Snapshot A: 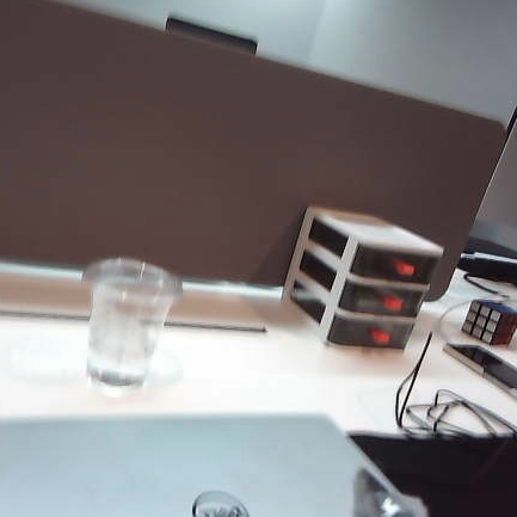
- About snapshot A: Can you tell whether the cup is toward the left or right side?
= left
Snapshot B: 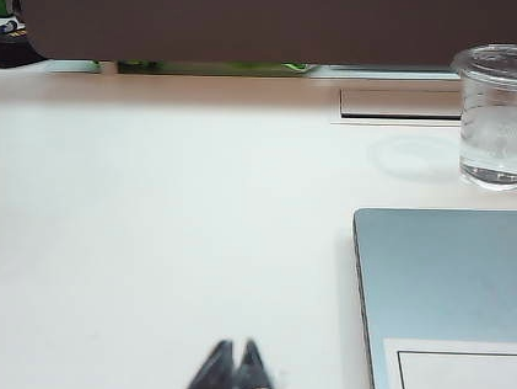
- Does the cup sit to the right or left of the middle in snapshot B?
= right
